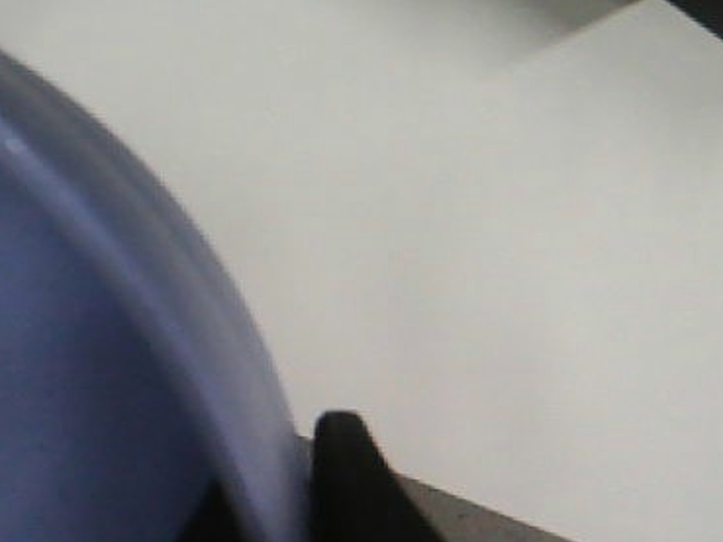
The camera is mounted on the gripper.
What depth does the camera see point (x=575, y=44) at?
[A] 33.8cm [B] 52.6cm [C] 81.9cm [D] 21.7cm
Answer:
[A] 33.8cm
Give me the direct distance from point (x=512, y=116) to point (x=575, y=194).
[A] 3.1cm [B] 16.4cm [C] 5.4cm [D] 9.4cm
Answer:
[C] 5.4cm
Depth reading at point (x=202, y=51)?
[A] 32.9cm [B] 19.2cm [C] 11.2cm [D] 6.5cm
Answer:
[A] 32.9cm
